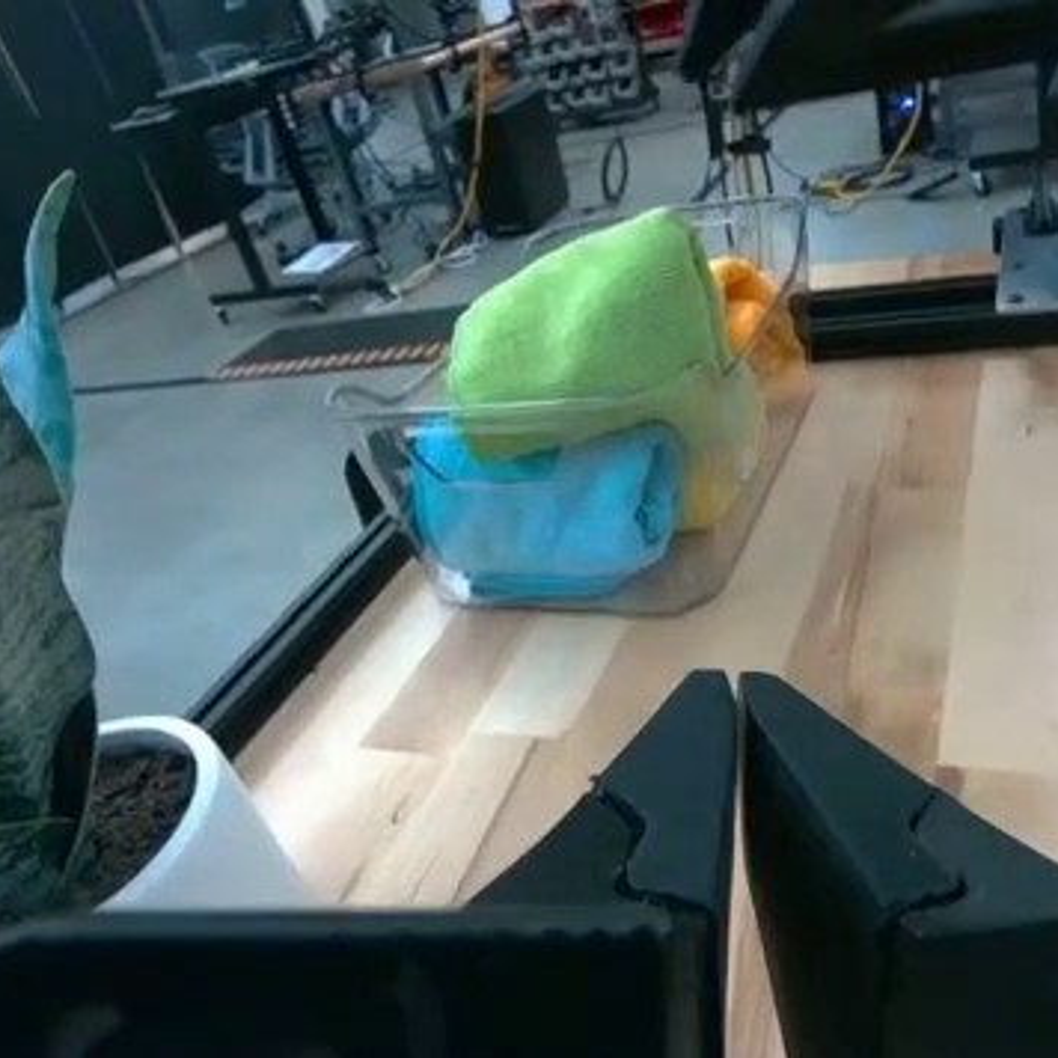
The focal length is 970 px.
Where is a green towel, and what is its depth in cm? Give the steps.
Position in the image: (592, 337)
Edges: (456, 418), (721, 321)
Apparent size = √((721 - 456)² + (418 - 321)²) = 282 px
Physical size ≈ 11.5 cm
Distance = focal length · physical size / apparent size = 970 · 11.5 / 282 = 39.6 cm
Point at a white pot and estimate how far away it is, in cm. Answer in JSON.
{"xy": [224, 866], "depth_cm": 26.3}
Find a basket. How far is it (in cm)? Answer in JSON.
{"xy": [506, 548], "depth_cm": 41.4}
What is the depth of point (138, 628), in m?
2.194
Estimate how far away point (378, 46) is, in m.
4.232
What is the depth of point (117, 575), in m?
2.453
